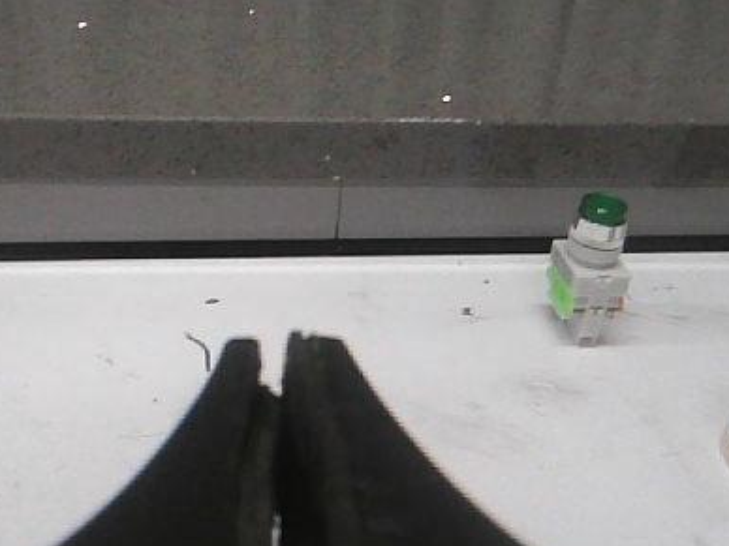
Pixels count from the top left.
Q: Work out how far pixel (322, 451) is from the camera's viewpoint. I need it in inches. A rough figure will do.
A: 4in
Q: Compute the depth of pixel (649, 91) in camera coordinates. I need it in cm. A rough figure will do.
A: 59cm
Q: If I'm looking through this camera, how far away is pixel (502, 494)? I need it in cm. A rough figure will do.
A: 42cm
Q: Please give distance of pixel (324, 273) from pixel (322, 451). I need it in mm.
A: 466mm
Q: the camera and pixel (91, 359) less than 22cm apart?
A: no
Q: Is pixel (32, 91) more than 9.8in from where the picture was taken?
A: yes
